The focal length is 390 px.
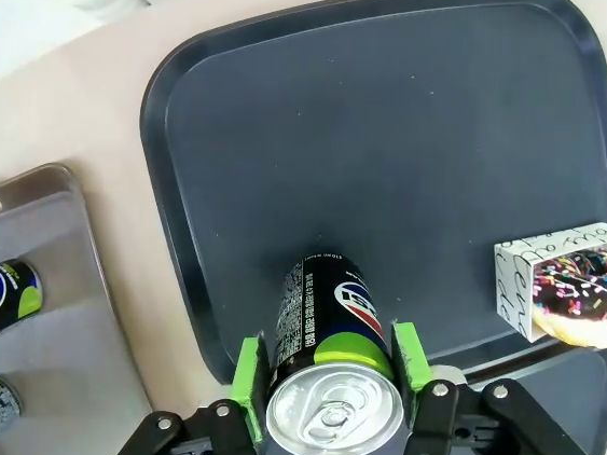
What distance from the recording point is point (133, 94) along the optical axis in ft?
0.798

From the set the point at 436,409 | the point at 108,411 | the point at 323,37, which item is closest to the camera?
the point at 436,409

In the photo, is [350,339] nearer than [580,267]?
Yes

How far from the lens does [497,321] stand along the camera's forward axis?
0.255m

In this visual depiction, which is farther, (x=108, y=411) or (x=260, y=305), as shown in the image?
(x=108, y=411)

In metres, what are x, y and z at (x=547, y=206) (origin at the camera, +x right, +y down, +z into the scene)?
(0.172, -0.015, 0.239)

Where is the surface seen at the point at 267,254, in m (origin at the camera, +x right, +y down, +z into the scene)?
(-0.023, 0.018, 0.253)

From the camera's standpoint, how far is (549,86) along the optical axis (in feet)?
0.737

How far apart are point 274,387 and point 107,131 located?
21.5cm

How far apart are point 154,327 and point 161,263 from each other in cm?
5.0

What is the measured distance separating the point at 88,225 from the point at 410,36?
0.842 ft

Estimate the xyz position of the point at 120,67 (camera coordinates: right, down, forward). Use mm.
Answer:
(-129, -114, 240)

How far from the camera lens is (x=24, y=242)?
0.259m

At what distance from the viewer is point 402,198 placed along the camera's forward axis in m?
0.243

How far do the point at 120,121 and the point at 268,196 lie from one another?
11.9 cm

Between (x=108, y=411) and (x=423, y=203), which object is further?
(x=108, y=411)

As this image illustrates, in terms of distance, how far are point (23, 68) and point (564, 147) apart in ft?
1.379

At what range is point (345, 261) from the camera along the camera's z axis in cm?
22.5

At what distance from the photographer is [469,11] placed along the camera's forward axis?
220mm

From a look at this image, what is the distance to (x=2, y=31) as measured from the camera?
0.237 metres

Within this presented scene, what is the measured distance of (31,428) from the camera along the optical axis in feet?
0.956

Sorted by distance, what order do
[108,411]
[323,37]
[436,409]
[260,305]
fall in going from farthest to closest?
[108,411], [260,305], [323,37], [436,409]

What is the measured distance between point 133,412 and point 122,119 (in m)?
0.233
